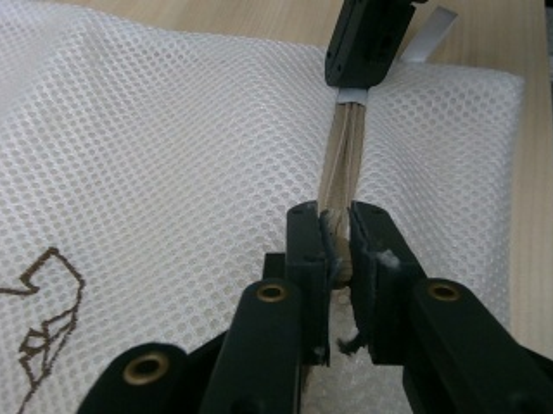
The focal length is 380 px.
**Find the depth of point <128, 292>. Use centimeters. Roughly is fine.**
~14 centimeters

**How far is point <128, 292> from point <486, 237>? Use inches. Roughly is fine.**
~5 inches

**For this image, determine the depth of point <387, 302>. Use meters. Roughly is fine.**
~0.07 meters

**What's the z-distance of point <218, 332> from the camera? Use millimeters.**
~115 millimeters

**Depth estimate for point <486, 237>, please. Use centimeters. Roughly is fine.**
~13 centimeters

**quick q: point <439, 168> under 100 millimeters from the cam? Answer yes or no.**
no

